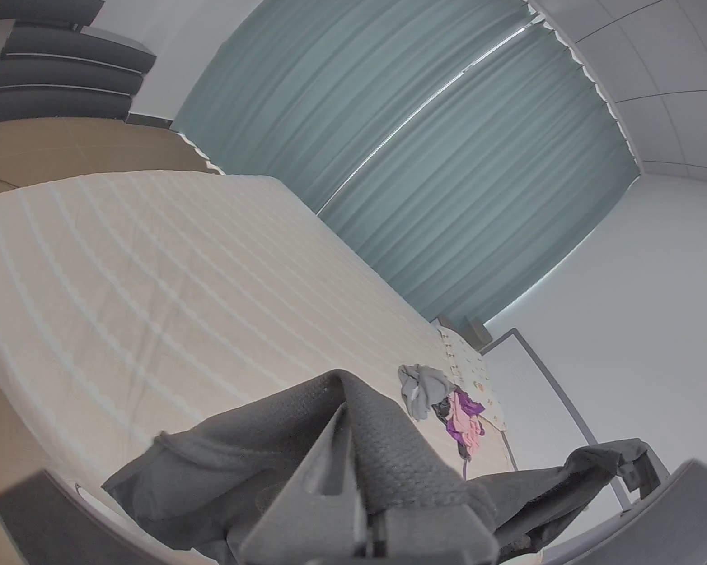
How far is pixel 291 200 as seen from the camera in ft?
4.244

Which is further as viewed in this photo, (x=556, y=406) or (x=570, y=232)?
(x=570, y=232)

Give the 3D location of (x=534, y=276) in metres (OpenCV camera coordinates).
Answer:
(1.570, -0.053, 1.691)

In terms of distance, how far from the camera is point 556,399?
93.6cm

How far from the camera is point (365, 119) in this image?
4.761ft

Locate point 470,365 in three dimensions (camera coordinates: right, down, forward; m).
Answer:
(0.699, 0.502, 1.252)

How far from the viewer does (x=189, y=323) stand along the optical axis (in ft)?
1.280

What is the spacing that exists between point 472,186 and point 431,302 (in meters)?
1.002

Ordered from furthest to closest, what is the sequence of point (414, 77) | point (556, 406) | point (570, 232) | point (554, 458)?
point (570, 232)
point (414, 77)
point (556, 406)
point (554, 458)

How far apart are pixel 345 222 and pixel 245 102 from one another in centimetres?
127.9

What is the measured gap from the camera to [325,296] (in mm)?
832

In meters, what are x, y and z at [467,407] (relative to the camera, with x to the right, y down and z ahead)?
(0.447, 0.498, 0.793)

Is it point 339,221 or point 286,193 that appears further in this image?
point 339,221

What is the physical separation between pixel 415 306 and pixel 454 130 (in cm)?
143.0

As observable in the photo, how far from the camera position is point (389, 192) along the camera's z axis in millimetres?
1636

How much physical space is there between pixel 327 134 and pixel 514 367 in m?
2.107

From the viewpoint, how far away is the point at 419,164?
1524mm

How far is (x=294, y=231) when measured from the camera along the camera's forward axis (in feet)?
3.372

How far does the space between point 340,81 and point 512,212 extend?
1.617 m

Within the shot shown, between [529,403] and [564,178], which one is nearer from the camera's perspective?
[529,403]

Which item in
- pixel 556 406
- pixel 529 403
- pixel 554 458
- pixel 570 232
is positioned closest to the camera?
pixel 554 458

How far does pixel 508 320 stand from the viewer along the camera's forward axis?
1.705 meters

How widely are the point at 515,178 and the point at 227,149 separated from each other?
2288 mm
